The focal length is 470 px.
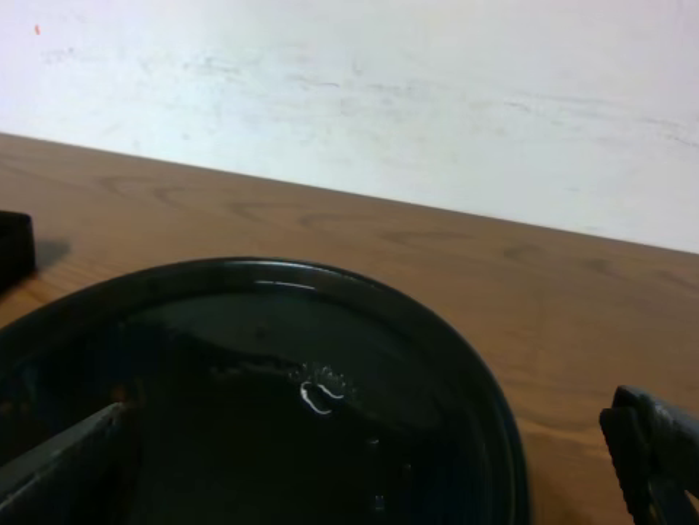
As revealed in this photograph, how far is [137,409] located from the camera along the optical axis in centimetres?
30.2

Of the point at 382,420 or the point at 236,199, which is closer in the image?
the point at 382,420

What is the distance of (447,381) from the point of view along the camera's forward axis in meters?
0.33

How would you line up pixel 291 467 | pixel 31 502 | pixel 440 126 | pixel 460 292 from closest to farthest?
pixel 31 502
pixel 291 467
pixel 460 292
pixel 440 126

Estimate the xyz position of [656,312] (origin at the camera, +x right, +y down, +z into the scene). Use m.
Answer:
(0.289, 0.047, 0.436)

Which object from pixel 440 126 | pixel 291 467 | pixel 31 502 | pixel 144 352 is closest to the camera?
pixel 31 502

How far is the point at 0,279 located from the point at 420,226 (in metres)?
0.41

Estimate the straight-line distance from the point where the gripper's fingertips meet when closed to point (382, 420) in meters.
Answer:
0.22

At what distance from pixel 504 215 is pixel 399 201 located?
5.29 inches

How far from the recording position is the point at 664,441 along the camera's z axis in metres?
0.08

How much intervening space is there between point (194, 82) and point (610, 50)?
494 millimetres

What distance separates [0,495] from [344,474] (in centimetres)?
23.2

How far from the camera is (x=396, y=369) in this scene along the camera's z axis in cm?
34.6

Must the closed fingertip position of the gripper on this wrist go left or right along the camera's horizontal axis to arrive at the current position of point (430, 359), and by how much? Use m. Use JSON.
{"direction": "right", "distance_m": 0.059}

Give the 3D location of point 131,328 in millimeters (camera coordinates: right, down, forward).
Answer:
(-166, 51, 365)

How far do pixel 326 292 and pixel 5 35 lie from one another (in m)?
0.65

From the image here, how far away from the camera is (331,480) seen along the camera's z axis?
0.27 m

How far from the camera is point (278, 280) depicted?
42.0 cm

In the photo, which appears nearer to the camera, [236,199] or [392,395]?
[392,395]

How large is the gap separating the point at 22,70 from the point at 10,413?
61.7cm

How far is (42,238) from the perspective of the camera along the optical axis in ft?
1.59

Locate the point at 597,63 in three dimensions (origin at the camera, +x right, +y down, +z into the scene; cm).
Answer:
(26.0, -20.8, 48.4)

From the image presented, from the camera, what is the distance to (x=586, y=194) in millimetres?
555

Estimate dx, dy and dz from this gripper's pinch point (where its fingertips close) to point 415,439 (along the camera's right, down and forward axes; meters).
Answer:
(0.040, 0.076, 0.199)

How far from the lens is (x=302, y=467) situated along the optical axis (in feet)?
0.90

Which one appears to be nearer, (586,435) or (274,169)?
(586,435)

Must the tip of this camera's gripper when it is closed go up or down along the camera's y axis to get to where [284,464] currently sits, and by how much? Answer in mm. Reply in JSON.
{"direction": "down", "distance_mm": 83}
